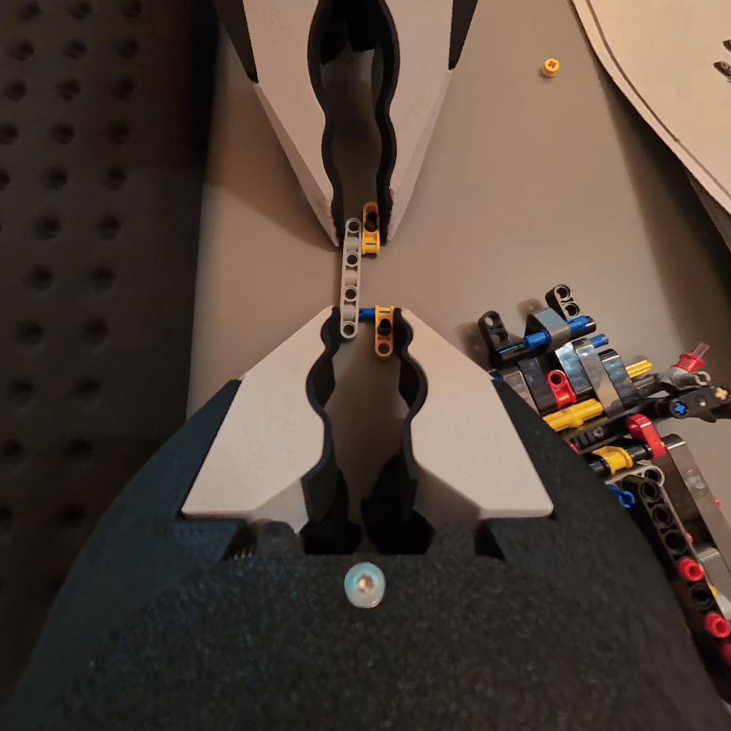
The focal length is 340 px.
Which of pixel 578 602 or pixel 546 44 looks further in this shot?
pixel 546 44

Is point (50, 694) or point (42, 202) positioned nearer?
point (50, 694)

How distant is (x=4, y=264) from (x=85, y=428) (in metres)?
0.075

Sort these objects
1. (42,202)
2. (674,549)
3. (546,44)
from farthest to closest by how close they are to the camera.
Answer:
(546,44)
(42,202)
(674,549)

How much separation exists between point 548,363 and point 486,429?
84 millimetres

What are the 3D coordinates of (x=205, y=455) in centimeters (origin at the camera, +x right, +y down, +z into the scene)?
(-3.4, 1.9, 7.5)

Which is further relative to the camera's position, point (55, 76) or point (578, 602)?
point (55, 76)

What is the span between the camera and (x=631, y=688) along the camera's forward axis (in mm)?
42

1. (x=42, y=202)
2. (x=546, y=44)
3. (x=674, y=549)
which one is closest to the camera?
(x=674, y=549)

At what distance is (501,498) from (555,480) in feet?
0.041

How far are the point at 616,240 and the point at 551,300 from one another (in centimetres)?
5.4

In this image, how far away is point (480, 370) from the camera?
97 millimetres

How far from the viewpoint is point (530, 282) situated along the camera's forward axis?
0.512ft

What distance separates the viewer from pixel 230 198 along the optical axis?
0.161 metres

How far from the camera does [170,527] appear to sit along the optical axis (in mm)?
63

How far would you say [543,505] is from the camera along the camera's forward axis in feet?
0.212

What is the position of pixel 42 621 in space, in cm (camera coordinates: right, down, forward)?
(-10.4, 8.2, 11.8)

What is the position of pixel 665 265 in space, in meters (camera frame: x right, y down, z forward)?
(0.142, -0.047, 0.157)

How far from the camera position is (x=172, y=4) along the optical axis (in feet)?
0.501

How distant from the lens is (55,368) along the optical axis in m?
0.129

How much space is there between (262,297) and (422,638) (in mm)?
138

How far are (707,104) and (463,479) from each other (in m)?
0.237

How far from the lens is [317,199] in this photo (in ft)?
0.454
